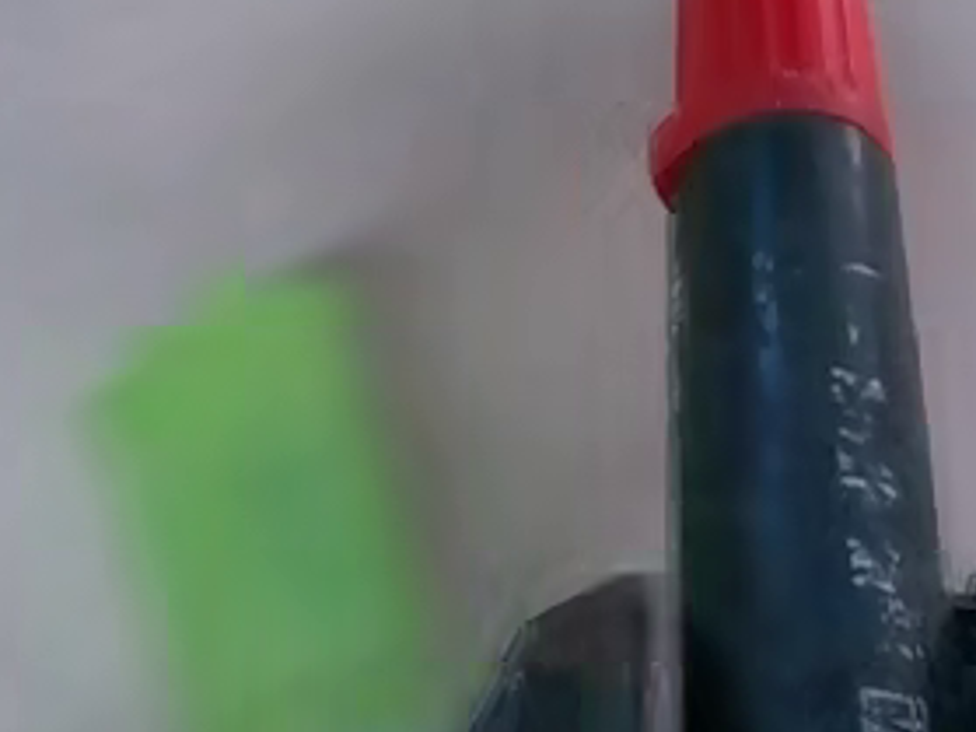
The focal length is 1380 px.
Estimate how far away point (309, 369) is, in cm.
11.7
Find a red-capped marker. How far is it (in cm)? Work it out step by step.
Position in the image: (781, 355)
Edges: (681, 618), (939, 609)
Span in pixels = sqrt((939 - 681)^2 + (618 - 609)^2) = 258 px
Real span ≈ 1.6 cm
Distance from the camera = focal length * real span / span in pixels = 1380 * 1.6 / 258 = 8.6 cm
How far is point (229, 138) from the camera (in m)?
0.122
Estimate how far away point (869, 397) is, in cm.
9.3
